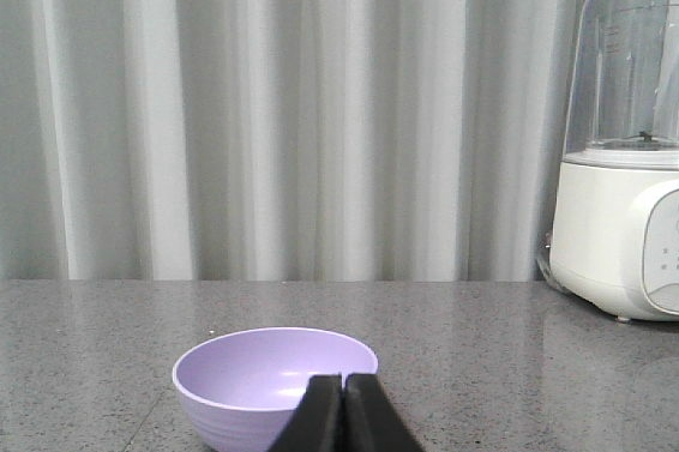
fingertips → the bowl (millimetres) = 325
